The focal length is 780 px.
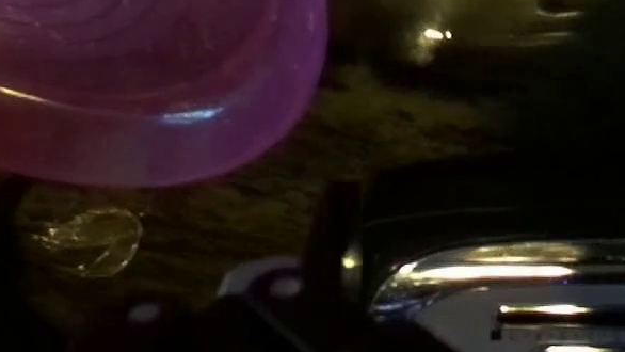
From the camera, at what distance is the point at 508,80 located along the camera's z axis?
218mm

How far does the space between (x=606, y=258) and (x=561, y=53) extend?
58 mm

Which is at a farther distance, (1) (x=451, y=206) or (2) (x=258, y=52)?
(1) (x=451, y=206)

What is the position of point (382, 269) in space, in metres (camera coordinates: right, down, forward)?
(0.021, 0.028, 0.234)

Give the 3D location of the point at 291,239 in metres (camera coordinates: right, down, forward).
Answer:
(-0.008, 0.026, 0.331)

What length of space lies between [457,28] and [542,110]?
0.04 m

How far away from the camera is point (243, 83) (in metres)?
0.21

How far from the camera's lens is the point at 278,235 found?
32.9cm

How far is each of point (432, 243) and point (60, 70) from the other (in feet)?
0.39

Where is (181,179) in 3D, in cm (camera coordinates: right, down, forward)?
(-3.6, 0.1, 22.9)

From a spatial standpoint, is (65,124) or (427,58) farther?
(65,124)

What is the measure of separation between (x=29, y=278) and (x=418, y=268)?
0.844 feet

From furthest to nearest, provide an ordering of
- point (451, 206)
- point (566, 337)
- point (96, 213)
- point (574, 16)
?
point (96, 213) → point (451, 206) → point (566, 337) → point (574, 16)

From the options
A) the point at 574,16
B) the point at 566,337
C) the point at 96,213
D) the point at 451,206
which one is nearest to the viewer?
the point at 574,16

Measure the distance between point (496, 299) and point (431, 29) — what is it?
0.08 m

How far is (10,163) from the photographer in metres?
0.25

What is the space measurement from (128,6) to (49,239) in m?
0.19

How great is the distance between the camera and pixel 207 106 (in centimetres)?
22.4

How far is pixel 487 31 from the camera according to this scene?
0.666 feet

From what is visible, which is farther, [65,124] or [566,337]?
[65,124]

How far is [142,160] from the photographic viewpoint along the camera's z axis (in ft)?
0.78

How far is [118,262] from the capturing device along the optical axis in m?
0.35

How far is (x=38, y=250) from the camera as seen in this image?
0.38 m
